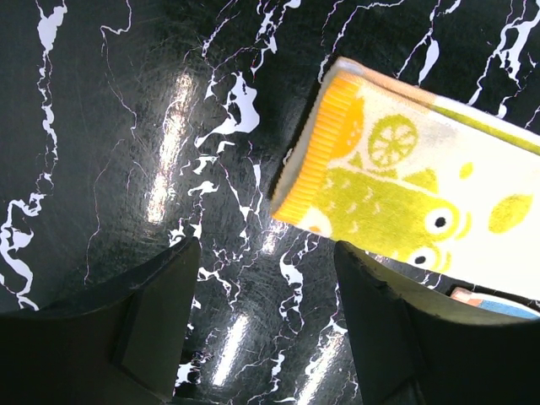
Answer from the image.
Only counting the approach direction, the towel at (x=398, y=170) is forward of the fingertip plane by 0.09 m.
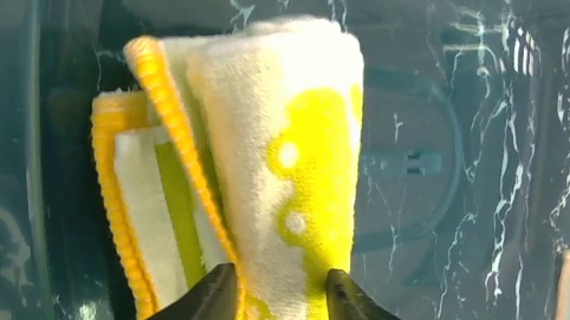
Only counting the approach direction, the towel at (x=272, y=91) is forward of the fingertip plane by 0.03 m.
